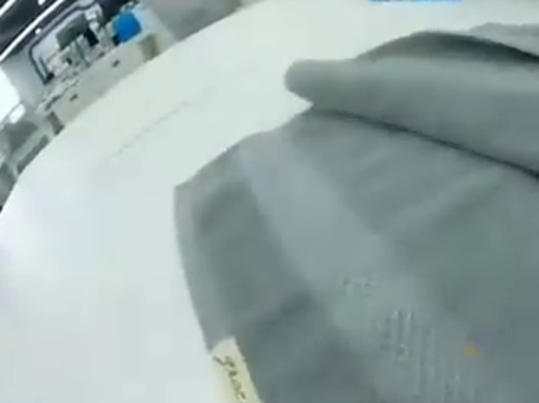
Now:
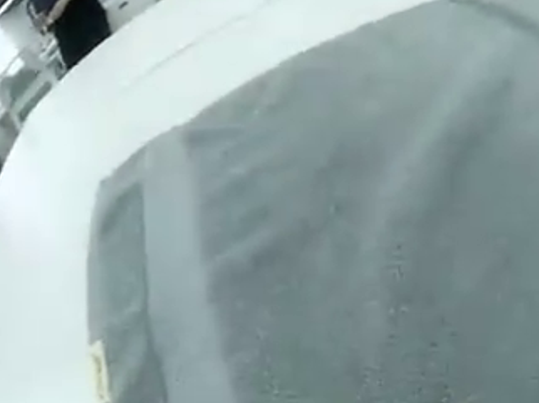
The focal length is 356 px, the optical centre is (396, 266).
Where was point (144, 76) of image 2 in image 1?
[104, 162]
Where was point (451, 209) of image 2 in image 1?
[333, 364]
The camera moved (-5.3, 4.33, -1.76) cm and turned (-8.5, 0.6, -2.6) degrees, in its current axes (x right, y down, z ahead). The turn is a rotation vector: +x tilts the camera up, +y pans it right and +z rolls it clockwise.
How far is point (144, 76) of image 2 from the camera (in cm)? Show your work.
Match in image 1: (104, 162)
Lens distortion: too large to triangulate
Depth by eye ≈ 31.3 cm
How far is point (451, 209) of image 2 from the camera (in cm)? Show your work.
Match in image 1: (333, 364)
Lens distortion: small
With the camera's turn undone = (333, 364) rotated by (8.5, -0.6, 2.6) degrees = (328, 306)
Disparity in x = 328 − 451 = -123 px
Pixels from centre = 328 − 396 = -68 px
Depth = (focal length × move right − pixels from centre × move ahead) ÷ disparity = (356 × (-5.3) − (-68) × (-1.76)) ÷ (-123) = (-1886.8 − 119.68) ÷ (-123) = -2006.48 ÷ (-123) = 16.3 cm
